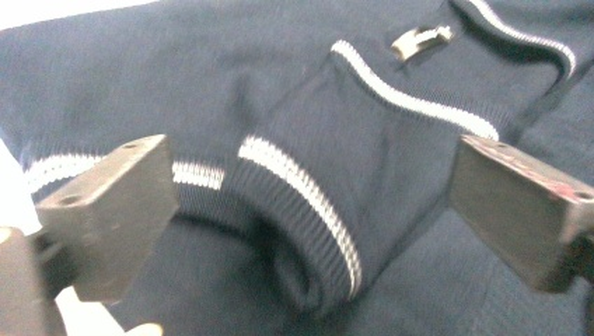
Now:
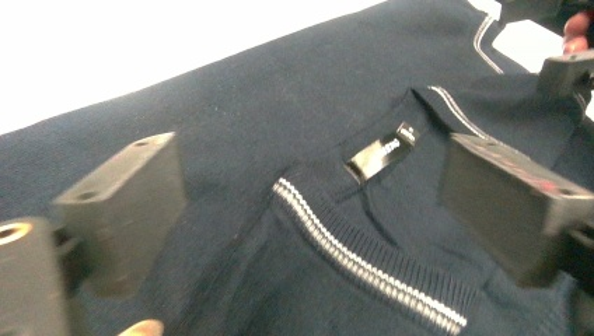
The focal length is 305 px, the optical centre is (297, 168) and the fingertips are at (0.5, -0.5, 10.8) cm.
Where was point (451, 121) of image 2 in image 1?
[485, 25]
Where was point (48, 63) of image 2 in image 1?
out of view
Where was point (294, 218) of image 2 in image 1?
[349, 71]
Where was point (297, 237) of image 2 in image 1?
[352, 80]
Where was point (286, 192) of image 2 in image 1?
[343, 48]
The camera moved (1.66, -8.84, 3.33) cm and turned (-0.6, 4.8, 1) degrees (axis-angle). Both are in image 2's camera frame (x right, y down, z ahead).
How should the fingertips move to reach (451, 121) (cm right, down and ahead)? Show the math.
In image 1: (485, 25)
Lens distortion: small
Without the rotation = (485, 25) rotated by (0.6, -4.8, -1) degrees = (450, 25)
Shift in y = 25 - 121 = -96 px
Pixels from centre = 25 - 168 = -143 px
Depth = (focal length · move down - pixels from centre · move ahead) / shift = (305 · (-8.84) - (-143) · 3.33) / (-96) = (-2696.2 - (-476.19)) / (-96) = -2220.01 / (-96) = 23.1 cm
Right of the camera = (x - centre x) · depth / focal length = (451 - 297) · 23.1 / 305 = 11.7 cm
Down from the camera = (y - centre y) · depth / focal length = (121 - 168) · 23.1 / 305 = -3.6 cm
From the fingertips = (right, down, depth) - fingertips = (11.7, -3.6, 23.1) - (0.5, -0.5, 10.8) = (11.2, -3.1, 12.3) cm
Is that point where the fingertips would close? no
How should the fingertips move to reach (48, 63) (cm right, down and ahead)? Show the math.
In image 1: out of view, so can't triangulate
Depth by eye ≈ 20.0 cm
Right of the camera ≈ -16.5 cm
Down from the camera ≈ -6.9 cm
From the fingertips = (right, down, depth) - fingertips = (-16.5, -6.9, 20.0) - (0.5, -0.5, 10.8) = (-17.0, -6.4, 9.2) cm
Is that point where the fingertips would close? no
